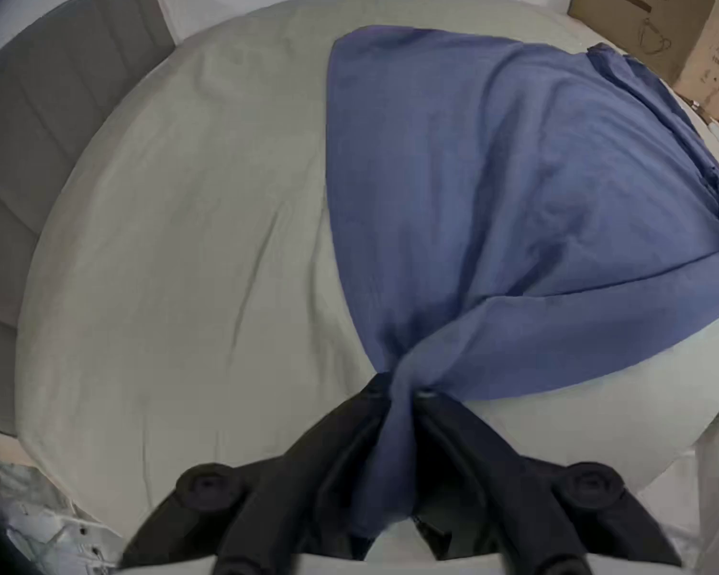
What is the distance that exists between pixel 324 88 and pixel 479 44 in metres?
0.20

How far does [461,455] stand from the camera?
6.1 cm

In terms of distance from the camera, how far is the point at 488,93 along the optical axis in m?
0.19

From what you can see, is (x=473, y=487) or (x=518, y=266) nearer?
(x=473, y=487)

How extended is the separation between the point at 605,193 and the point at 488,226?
0.12 metres

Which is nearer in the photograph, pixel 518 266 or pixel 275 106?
pixel 518 266

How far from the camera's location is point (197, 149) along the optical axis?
20.7cm

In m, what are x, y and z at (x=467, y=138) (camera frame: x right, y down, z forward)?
(0.079, -0.112, 0.172)

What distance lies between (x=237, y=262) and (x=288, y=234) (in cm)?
3.7

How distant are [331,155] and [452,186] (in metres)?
0.09

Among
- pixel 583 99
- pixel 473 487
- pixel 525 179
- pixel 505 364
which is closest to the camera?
pixel 473 487

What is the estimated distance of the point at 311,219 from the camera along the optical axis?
0.539ft

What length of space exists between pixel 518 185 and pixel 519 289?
7.3 cm

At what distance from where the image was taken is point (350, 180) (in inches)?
6.81

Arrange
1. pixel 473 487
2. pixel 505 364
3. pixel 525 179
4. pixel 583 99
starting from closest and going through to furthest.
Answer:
pixel 473 487 < pixel 505 364 < pixel 525 179 < pixel 583 99

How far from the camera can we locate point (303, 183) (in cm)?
17.3

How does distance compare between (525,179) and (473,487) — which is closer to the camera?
(473,487)

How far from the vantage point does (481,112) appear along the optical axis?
181 millimetres

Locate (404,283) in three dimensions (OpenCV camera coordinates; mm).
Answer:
(25, -2, 149)

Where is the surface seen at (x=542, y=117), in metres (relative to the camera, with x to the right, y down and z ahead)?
(0.163, -0.154, 0.174)

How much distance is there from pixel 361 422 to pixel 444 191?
14.4cm

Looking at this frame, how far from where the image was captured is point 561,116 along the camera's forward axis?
17.4 centimetres

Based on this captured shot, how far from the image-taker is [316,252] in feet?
0.52
